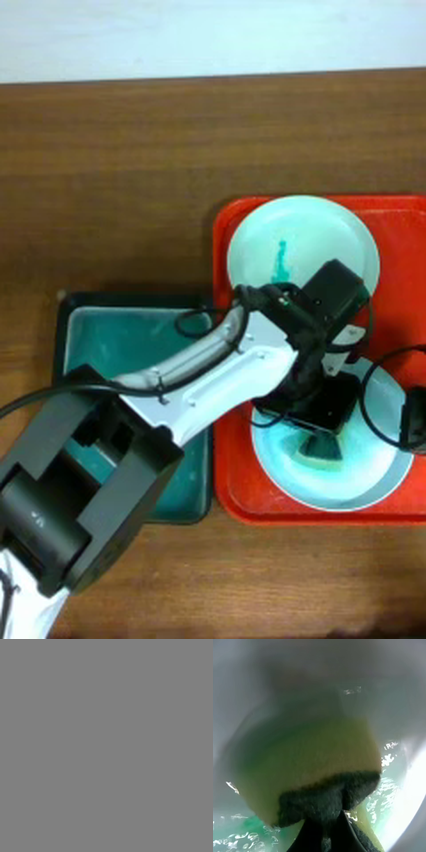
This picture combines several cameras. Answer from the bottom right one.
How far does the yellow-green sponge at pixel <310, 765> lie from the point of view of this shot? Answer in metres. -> 0.078
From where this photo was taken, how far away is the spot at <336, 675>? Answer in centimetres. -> 7.7
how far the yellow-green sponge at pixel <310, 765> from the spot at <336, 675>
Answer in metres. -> 0.038
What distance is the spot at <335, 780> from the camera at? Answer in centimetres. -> 8.2
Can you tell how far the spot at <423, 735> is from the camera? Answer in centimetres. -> 10.8
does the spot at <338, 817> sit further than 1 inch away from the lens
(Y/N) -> Y
